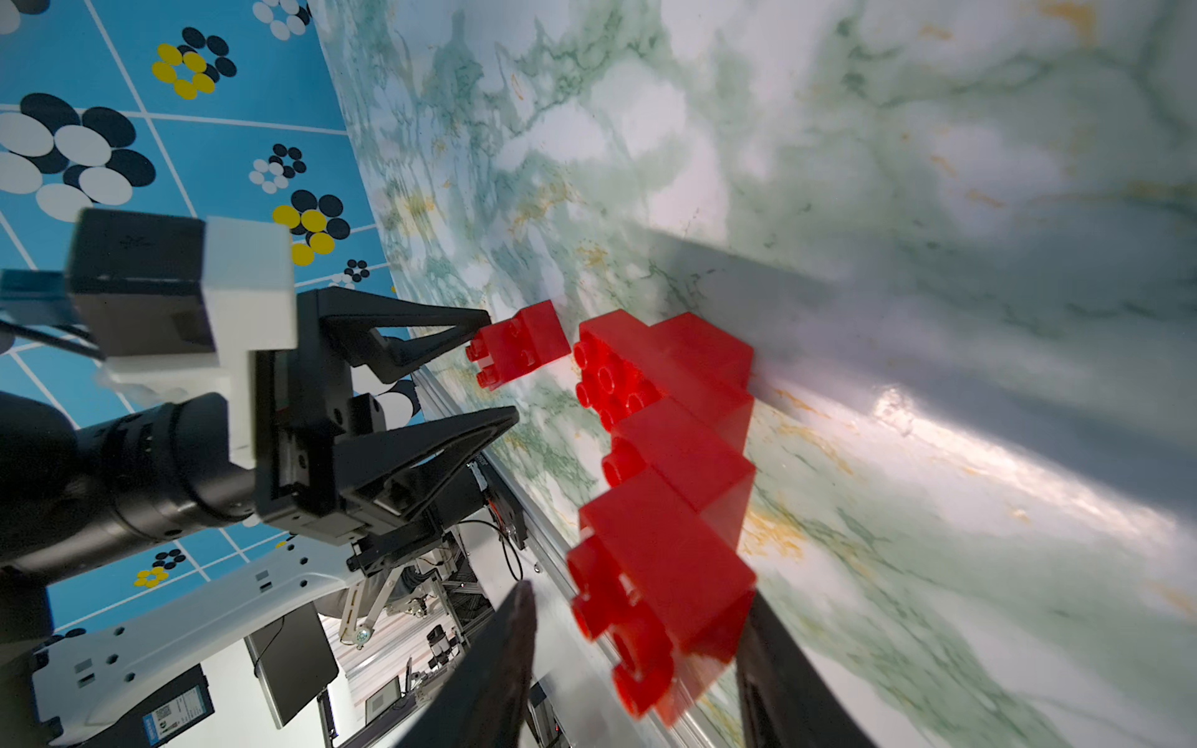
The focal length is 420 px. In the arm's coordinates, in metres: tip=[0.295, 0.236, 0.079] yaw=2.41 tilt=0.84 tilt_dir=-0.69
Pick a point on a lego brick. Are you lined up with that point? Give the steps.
Lego brick: at (658, 437)
Spot straight below the gripper: (790, 457)
Gap right in the image ~ -0.009 m
Gap up in the image ~ 0.030 m
Image right, in the arm's axes = (cos(yaw), sin(yaw)) = (cos(2.41), sin(2.41)) = (-0.744, 0.668)
Image up, in the arm's axes = (-sin(yaw), cos(yaw)) = (-0.668, -0.744)
Move = gap right * image right + gap up * image up = -0.009 * (-0.744, 0.668) + 0.030 * (-0.668, -0.744) = (-0.013, -0.028) m
Goal = tip + move = (0.295, 0.236) + (-0.013, -0.028) = (0.282, 0.208) m
Length of the move = sqrt((-0.013)**2 + (-0.028)**2) = 0.031 m
Lined up (within 0.02 m)? 0.031 >= 0.02, so no
